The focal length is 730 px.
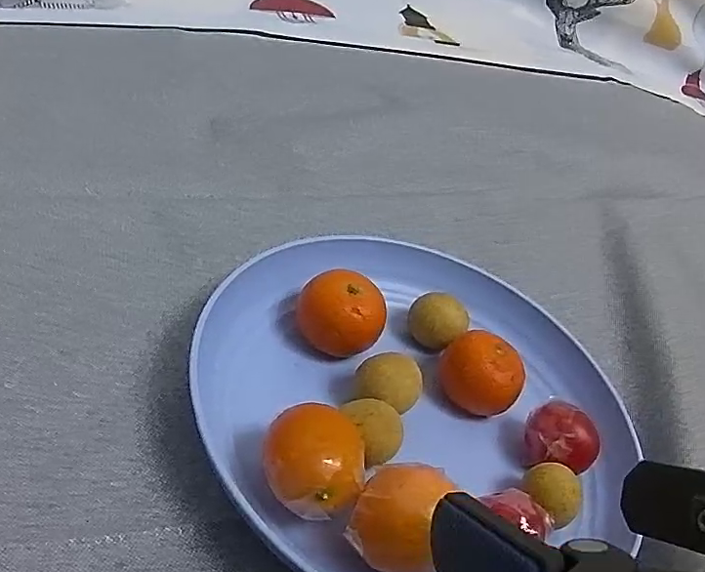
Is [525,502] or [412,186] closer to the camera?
[525,502]

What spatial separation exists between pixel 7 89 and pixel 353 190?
0.715 feet

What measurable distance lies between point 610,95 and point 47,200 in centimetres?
62.2

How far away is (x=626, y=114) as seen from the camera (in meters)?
0.72

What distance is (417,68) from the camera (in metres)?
0.60

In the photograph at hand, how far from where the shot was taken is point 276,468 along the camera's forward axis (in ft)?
0.75

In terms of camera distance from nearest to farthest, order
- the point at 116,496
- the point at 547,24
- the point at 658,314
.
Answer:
the point at 116,496 → the point at 658,314 → the point at 547,24

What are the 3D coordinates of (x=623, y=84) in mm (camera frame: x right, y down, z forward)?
(326, -235, 795)

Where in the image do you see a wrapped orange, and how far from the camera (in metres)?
[393,526], 0.224 metres

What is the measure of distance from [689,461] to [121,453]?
279 millimetres

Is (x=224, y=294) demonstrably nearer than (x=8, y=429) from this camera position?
No

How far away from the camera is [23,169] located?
34.3cm

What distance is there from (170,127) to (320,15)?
273mm

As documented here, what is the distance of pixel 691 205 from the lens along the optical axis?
0.61 metres

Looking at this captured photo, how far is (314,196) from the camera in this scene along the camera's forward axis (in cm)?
41.0

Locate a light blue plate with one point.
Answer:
[237,354]

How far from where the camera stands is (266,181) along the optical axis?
0.41 m

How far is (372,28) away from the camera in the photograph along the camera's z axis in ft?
2.10

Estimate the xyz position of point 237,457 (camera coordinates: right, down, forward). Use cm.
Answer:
(-4.0, 6.1, 25.1)
